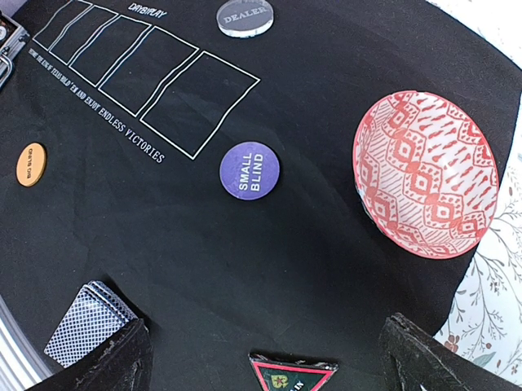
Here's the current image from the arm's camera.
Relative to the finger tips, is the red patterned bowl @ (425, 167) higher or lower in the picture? The red patterned bowl @ (425, 167) is higher in the picture.
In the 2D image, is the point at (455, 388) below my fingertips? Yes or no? Yes.
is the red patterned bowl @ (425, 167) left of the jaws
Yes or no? no
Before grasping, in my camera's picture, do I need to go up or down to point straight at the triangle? Down, in its own frame.
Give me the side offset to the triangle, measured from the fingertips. Best guess: 0.9 cm to the right.
